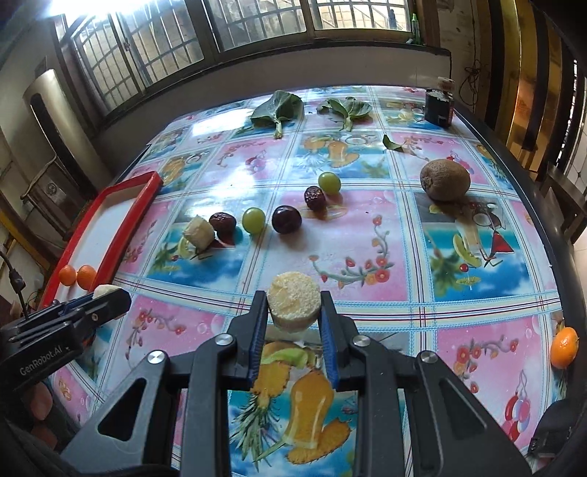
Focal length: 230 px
Need depth of the round cut fruit slice at column 294, row 303 from the camera. 0.109 m
Need depth of the kiwi at column 445, row 181 from the camera. 0.176 m
Need depth of the spot at pixel column 383, row 144 from the camera. 0.284 m
Need depth of the spot at pixel column 419, row 309 from the camera. 0.146 m
Need depth of the dark plum at column 286, row 218 from the camera. 0.204 m
Need depth of the spot at pixel column 443, row 252 from the camera. 0.167 m
Can you tell how far the spot at pixel column 422, row 304 is from the camera? 0.147 m
Which one is farther, camera-wise: the spot at pixel column 293, row 61 or the spot at pixel column 389, row 225? the spot at pixel column 293, row 61
